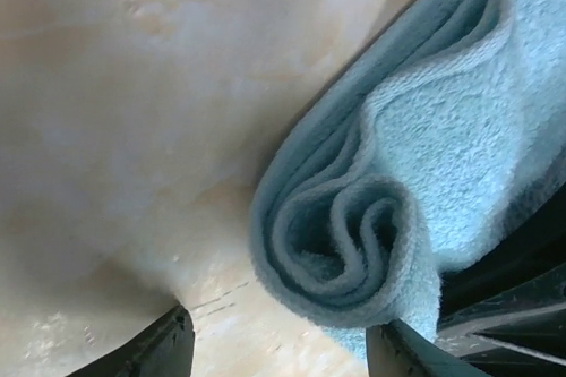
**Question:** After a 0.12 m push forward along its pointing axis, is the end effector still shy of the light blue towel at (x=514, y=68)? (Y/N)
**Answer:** N

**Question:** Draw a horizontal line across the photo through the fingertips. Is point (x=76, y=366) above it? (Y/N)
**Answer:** N.

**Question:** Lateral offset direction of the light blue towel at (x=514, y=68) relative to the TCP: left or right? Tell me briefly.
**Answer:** To grasp the light blue towel at (x=514, y=68), the jaws have to slide right.

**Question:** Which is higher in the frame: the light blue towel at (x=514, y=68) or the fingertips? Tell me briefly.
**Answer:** The light blue towel at (x=514, y=68) is higher in the frame.

